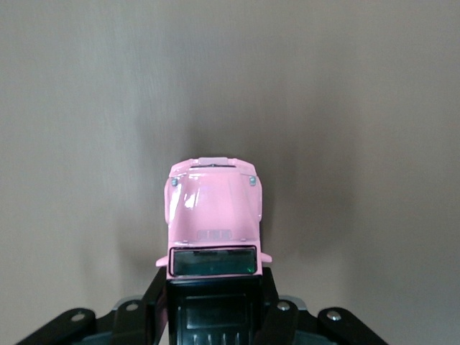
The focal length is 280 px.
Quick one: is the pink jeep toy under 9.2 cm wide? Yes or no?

yes

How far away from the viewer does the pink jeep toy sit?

13.2 cm

